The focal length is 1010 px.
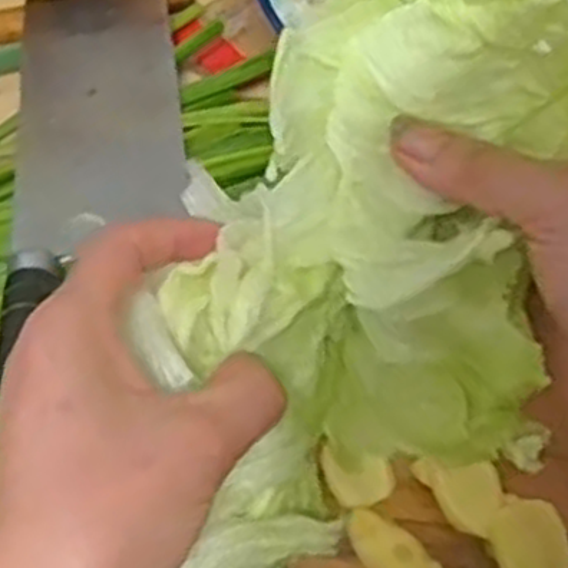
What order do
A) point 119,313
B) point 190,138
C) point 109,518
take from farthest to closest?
point 190,138 > point 119,313 > point 109,518

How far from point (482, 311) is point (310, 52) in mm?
96

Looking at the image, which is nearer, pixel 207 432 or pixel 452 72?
pixel 207 432

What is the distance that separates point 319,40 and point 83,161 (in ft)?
0.730

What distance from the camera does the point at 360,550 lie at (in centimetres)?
46.0

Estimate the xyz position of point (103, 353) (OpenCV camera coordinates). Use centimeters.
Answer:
(-4.9, 1.9, 27.8)

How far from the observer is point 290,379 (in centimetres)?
33.2

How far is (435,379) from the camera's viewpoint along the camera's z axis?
323 mm

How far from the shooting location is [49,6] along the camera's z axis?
59.1 cm

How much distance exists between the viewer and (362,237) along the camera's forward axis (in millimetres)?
313

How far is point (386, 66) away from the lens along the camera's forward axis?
31.5 cm

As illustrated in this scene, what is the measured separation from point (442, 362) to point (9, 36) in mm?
376

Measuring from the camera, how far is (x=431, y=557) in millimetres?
463

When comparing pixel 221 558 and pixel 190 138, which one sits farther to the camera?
pixel 190 138

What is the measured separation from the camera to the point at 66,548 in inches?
9.90

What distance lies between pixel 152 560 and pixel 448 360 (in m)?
0.110

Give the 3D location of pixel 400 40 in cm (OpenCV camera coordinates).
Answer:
(3.6, -7.5, 31.2)

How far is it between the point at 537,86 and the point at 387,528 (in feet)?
0.756

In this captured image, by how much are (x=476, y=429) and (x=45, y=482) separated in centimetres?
12.9

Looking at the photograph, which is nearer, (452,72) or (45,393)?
(45,393)

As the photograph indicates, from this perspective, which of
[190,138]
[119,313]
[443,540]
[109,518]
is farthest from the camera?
[190,138]

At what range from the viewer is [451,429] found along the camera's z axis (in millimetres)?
322

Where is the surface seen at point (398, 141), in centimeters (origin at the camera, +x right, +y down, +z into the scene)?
(3.5, -4.4, 31.8)
